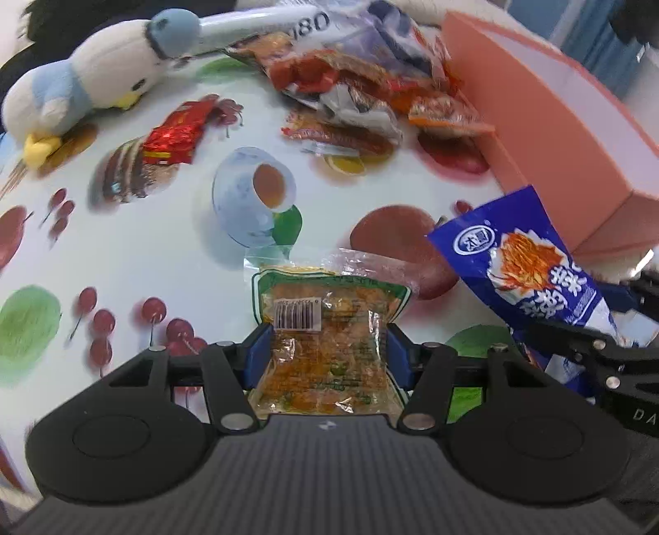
Prompt: From this vantage point, how far off is the red foil packet at pixel (177, 131)?
Response: 24.2 cm

Prompt: ok so the white tube at pixel (255, 20) and the printed tablecloth at pixel (165, 246), which one is further away from the camera in this shot
Response: The white tube

Prompt: How far back from the lens is the spot at pixel (252, 122)?
Response: 28.0 cm

Prompt: Give me the direct distance from the white tube at pixel (255, 20) to the red foil packet at pixel (177, 131).
Response: 24.1 cm

